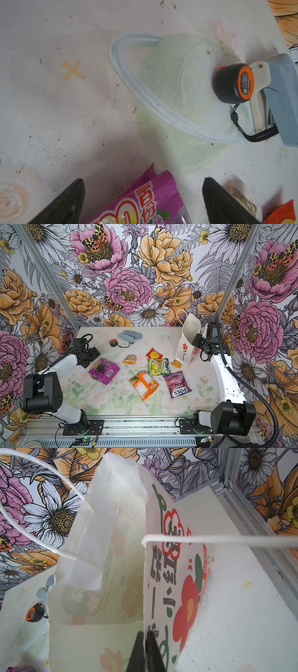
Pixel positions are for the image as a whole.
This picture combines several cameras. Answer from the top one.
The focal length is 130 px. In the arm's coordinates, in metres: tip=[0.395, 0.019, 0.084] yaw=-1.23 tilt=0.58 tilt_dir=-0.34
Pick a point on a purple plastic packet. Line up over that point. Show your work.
Purple plastic packet: pixel (144, 206)
Spot straight below the gripper: (119, 153)
Gap right in the picture: about 0.010 m
Gap up in the picture: about -0.030 m
Picture right, in the arm's axes = (cos(yaw), sin(yaw)) = (cos(-1.23), sin(-1.23)) = (0.334, -0.942)
Picture up, in the arm's axes = (-sin(yaw), cos(yaw)) = (0.942, 0.334)
Move = gap right * picture right + gap up * picture up = 0.010 * (0.334, -0.942) + (-0.030) * (0.942, 0.334) = (-0.025, -0.019) m
New position = tip + move = (0.395, 0.019) + (-0.025, -0.019) = (0.370, 0.000) m
Distance to move = sqrt((-0.025)^2 + (-0.019)^2) = 0.031 m
Lined up to begin with (within 0.02 m)? 0.031 >= 0.02, so no
